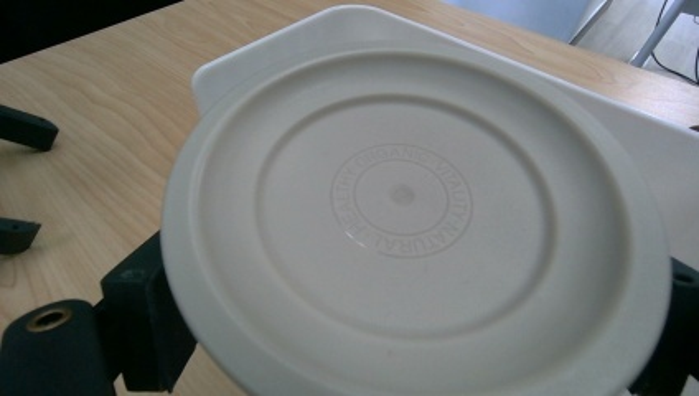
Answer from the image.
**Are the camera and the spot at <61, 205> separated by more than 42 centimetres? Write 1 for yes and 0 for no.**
0

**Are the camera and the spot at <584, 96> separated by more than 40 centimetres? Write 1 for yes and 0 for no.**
0

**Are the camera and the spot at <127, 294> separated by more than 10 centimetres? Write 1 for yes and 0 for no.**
0

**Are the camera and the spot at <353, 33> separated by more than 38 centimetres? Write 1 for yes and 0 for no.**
0

